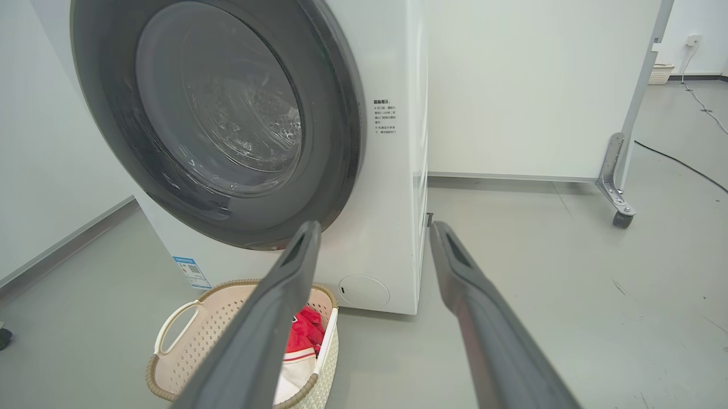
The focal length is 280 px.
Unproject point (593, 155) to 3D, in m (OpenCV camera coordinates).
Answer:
(0.731, -0.156, 0.865)

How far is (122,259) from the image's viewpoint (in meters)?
0.91

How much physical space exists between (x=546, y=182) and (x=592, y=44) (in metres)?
0.49

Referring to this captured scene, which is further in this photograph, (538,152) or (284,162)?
(538,152)

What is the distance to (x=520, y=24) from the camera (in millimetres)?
728

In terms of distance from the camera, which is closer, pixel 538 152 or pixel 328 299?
pixel 328 299

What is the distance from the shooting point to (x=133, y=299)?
75.6 centimetres

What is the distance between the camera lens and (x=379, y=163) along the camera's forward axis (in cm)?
40.8

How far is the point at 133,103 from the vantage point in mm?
450

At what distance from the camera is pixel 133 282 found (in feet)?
2.66

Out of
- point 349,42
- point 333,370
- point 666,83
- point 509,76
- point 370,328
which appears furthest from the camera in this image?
point 666,83

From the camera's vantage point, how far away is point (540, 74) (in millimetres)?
782

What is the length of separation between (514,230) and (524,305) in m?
0.28

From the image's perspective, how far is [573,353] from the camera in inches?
20.38

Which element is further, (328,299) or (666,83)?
(666,83)

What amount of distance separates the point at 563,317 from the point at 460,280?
685mm

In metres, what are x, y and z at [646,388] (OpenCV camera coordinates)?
(0.489, 0.317, 0.448)

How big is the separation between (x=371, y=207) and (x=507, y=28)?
26.79 inches

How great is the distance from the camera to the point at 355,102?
33.3cm

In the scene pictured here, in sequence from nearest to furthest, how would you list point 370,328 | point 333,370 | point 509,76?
point 333,370
point 370,328
point 509,76

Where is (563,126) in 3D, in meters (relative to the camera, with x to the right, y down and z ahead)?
(0.617, -0.239, 0.843)

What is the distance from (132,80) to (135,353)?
0.58 metres

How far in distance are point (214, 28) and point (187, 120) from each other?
0.612 ft
